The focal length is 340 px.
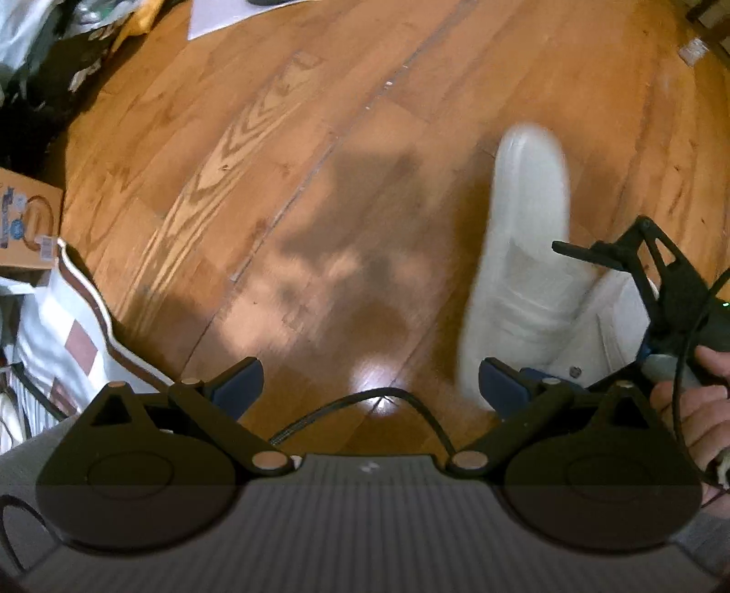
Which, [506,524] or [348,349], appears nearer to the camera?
[506,524]

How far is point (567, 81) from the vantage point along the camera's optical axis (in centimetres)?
38.9

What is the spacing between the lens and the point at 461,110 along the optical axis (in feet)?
1.25

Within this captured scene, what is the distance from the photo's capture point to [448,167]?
1.232 ft

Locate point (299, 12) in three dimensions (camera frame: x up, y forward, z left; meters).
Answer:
(0.419, 0.374, 0.112)

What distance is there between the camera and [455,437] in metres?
0.36

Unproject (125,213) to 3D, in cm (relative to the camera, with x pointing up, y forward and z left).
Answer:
(10.3, 35.7, 33.1)

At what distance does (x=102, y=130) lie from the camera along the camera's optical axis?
1.179 ft

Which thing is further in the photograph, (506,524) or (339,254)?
(339,254)

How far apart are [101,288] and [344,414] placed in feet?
1.19

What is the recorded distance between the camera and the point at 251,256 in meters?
0.36

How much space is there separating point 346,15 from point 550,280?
0.46 m

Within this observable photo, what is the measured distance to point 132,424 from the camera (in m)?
0.06

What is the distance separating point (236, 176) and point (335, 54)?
21.3 cm

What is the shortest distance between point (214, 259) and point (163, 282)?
0.08m

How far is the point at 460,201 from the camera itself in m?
0.37

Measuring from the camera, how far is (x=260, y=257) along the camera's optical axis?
14.24 inches

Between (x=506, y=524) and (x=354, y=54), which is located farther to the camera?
(x=354, y=54)

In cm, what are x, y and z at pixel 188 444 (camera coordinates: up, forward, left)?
(-3.4, 6.1, 4.1)

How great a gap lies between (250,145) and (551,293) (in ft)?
1.28

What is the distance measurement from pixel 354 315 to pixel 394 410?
11.4 cm
